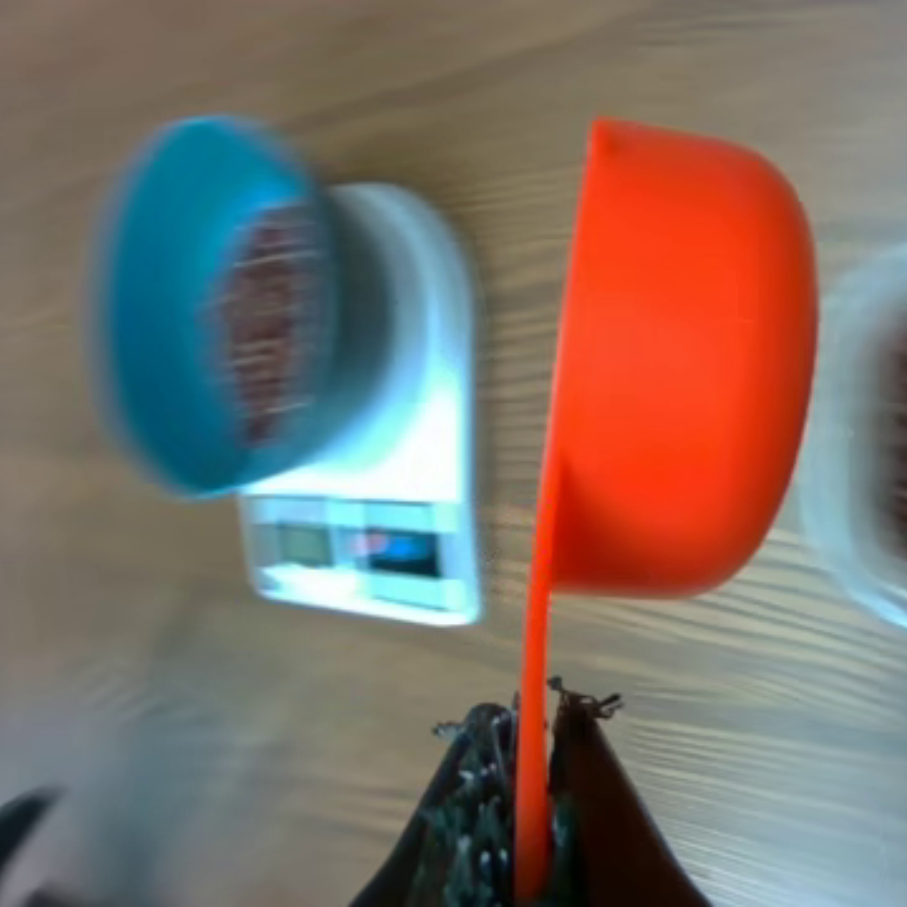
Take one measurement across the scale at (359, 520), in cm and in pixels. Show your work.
Real size ≈ 21.9 cm
Edge pixels: (353, 185), (361, 613)
Size in the image = √((361 − 353)² + (613 − 185)²) = 428 px
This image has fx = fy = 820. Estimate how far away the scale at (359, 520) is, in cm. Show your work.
Distance from the camera = focal length × real size / size in the image = 820 × 21.9 / 428 = 42.0 cm
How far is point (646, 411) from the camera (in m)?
0.100
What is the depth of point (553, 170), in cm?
37.9
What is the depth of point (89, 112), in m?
0.610
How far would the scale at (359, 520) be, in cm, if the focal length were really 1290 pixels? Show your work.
Distance from the camera = focal length × real size / size in the image = 1290 × 21.9 / 428 = 66.0 cm
